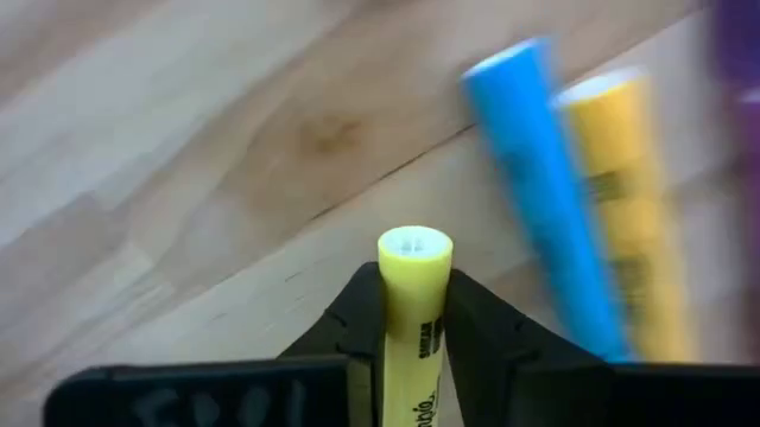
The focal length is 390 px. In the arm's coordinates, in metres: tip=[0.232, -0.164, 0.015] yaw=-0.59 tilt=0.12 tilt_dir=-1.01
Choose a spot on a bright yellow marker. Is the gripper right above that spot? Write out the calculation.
Bright yellow marker: at (413, 311)
Spot straight below the gripper: (418, 283)
Error right in the image ≈ -0.005 m
Error up in the image ≈ 0.004 m
Image right, in the arm's axes = (cos(yaw), sin(yaw)) = (cos(-0.59), sin(-0.59)) = (0.831, -0.556)
Image up, in the arm's axes = (-sin(yaw), cos(yaw)) = (0.556, 0.831)
Move = error right × image right + error up × image up = -0.005 × (0.831, -0.556) + 0.004 × (0.556, 0.831) = (-0.002, 0.006) m
New position = tip + move = (0.232, -0.164) + (-0.002, 0.006) = (0.230, -0.158) m
Distance to move = √((-0.002)² + 0.006²) = 0.006 m
Lined up (within 0.02 m)? 0.006 < 0.02, so yes
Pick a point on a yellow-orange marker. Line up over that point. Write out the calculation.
Yellow-orange marker: at (624, 203)
Spot straight below the gripper: (418, 283)
Error right in the image ≈ 0.053 m
Error up in the image ≈ 0.023 m
Image right, in the arm's axes = (cos(yaw), sin(yaw)) = (cos(-0.59), sin(-0.59)) = (0.831, -0.556)
Image up, in the arm's axes = (-sin(yaw), cos(yaw)) = (0.556, 0.831)
Move = error right × image right + error up × image up = 0.053 × (0.831, -0.556) + 0.023 × (0.556, 0.831) = (0.057, -0.010) m
New position = tip + move = (0.232, -0.164) + (0.057, -0.010) = (0.289, -0.174) m
Distance to move = √(0.057² + (-0.010)²) = 0.058 m
Lined up before the move (within 0.02 m)? 0.058 ≥ 0.02, so no
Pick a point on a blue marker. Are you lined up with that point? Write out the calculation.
Blue marker: at (545, 189)
Spot straight below the gripper: (418, 283)
Error right in the image ≈ 0.030 m
Error up in the image ≈ 0.029 m
Image right, in the arm's axes = (cos(yaw), sin(yaw)) = (cos(-0.59), sin(-0.59)) = (0.831, -0.556)
Image up, in the arm's axes = (-sin(yaw), cos(yaw)) = (0.556, 0.831)
Move = error right × image right + error up × image up = 0.030 × (0.831, -0.556) + 0.029 × (0.556, 0.831) = (0.041, 0.007) m
New position = tip + move = (0.232, -0.164) + (0.041, 0.007) = (0.273, -0.157) m
Distance to move = √(0.041² + 0.007²) = 0.042 m
Lined up (within 0.02 m)? 0.042 ≥ 0.02, so no
